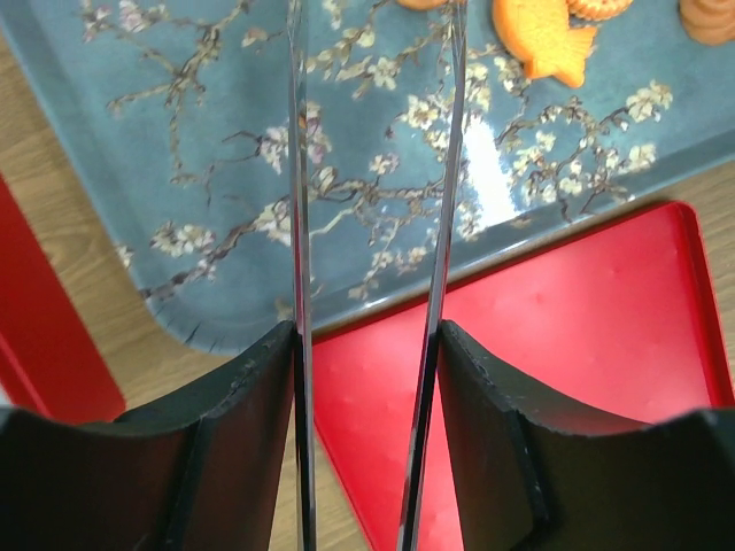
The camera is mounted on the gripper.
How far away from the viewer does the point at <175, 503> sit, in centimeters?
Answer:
Approximately 6.1 cm.
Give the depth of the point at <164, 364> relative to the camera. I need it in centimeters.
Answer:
About 25.7 cm.
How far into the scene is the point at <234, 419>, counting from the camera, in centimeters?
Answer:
Around 8.4 cm.
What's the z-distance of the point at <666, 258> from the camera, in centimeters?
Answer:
Roughly 26.6 cm.
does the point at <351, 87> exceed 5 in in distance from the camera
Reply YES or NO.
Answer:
YES
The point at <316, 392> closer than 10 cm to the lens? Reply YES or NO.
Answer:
NO
